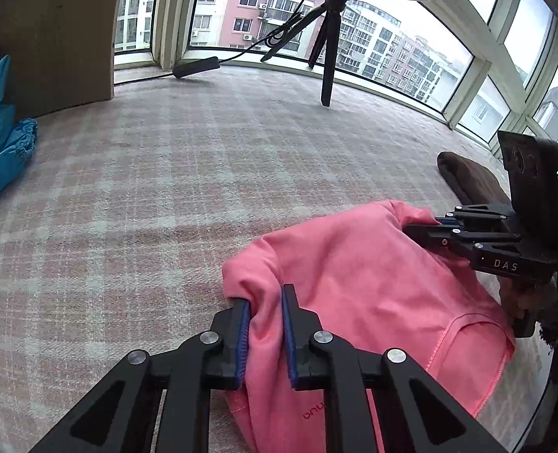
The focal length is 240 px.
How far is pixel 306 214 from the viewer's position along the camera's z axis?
190 mm

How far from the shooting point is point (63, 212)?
127mm

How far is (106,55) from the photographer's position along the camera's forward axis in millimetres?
174

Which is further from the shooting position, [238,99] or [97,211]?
[238,99]

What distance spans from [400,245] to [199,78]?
14.27 inches

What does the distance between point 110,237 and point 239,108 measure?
21.9cm

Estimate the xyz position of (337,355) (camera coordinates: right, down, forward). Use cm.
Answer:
(2.0, 4.2, 6.8)

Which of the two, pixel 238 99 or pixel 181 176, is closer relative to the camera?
pixel 181 176

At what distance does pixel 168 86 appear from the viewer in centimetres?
27.4

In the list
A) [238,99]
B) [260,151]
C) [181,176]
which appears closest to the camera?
[181,176]

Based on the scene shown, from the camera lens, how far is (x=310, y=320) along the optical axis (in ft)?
0.304

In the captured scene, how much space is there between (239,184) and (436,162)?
15.15 inches

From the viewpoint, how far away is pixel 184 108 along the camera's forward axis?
9.65 inches

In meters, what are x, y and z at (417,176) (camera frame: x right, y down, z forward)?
(0.201, -0.072, 0.298)

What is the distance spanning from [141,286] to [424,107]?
858mm

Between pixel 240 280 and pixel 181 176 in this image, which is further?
pixel 181 176

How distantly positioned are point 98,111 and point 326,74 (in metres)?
0.332

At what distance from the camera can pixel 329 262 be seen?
0.146m

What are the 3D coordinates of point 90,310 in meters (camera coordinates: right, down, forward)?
(-0.108, 0.049, 0.100)

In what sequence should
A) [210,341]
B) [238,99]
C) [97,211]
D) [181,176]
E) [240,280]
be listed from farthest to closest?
[238,99], [181,176], [97,211], [240,280], [210,341]

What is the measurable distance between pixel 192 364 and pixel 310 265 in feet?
0.309

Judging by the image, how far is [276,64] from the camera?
0.396 m

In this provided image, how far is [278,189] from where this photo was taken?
19.8cm
